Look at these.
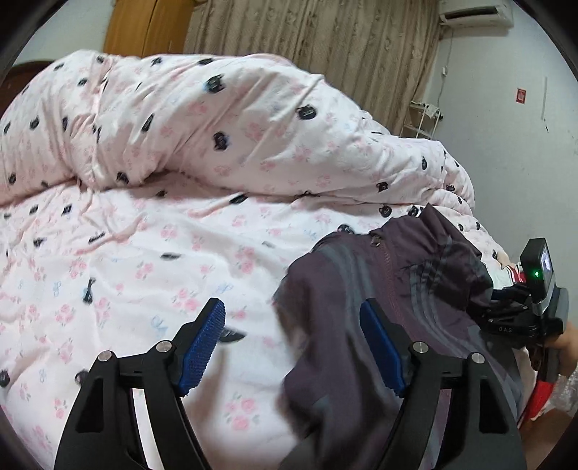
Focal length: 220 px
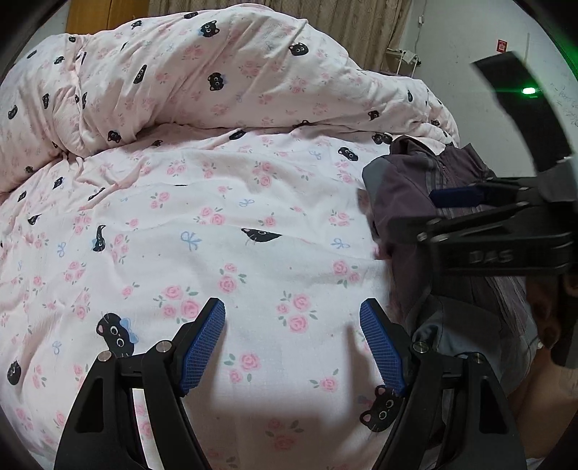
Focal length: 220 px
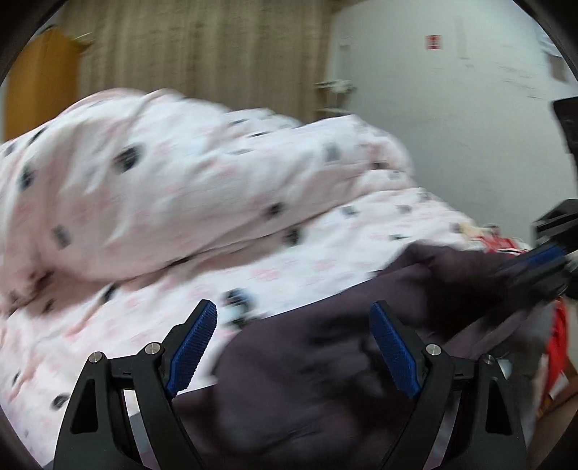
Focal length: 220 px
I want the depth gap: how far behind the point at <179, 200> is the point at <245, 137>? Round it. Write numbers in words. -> eleven centimetres
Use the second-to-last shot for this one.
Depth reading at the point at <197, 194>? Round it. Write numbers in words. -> twenty-one centimetres
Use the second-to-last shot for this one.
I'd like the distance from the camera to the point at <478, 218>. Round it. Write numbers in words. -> eight centimetres
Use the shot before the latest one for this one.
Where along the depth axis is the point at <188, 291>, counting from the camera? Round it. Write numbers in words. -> fourteen centimetres
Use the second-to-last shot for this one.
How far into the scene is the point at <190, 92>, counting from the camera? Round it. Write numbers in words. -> twenty-seven centimetres
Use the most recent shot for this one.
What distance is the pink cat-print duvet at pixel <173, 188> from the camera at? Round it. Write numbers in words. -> twenty centimetres
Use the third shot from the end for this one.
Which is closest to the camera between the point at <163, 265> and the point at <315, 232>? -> the point at <163, 265>
